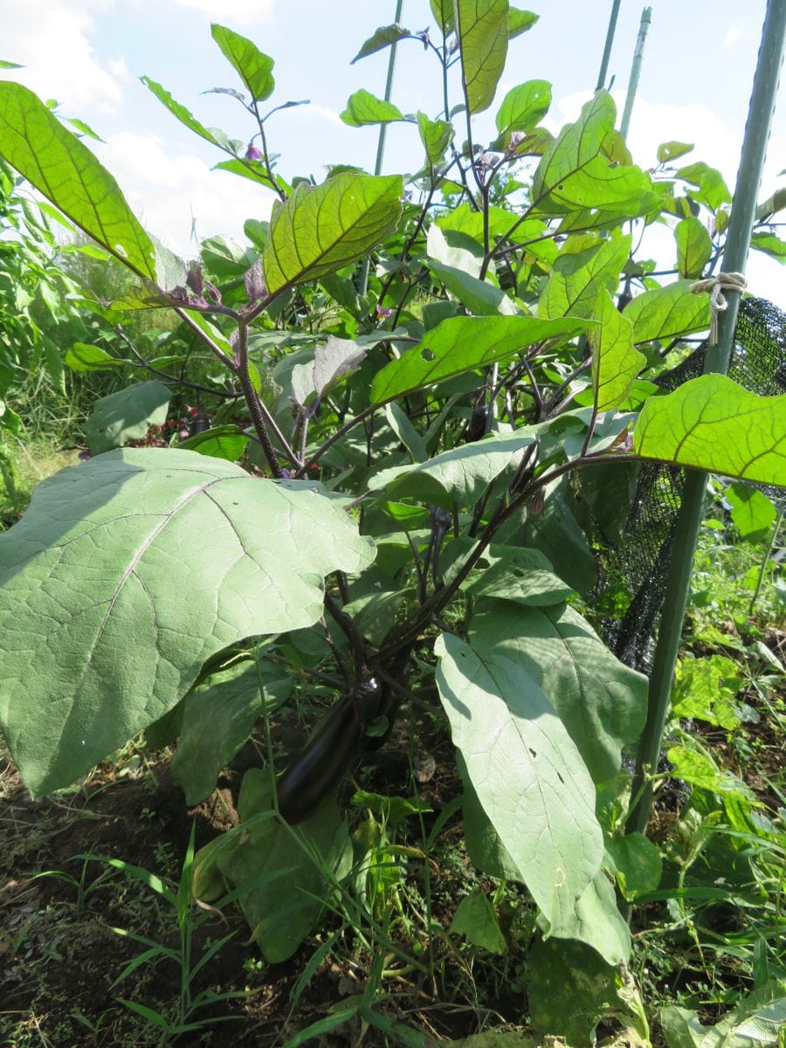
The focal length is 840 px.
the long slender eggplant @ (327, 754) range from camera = 85 centimetres
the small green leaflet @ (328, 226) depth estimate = 59 centimetres
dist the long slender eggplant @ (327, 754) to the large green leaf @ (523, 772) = 29 centimetres
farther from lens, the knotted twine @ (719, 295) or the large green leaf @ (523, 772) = the knotted twine
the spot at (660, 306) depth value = 87 centimetres
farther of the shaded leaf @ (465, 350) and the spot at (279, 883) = the spot at (279, 883)
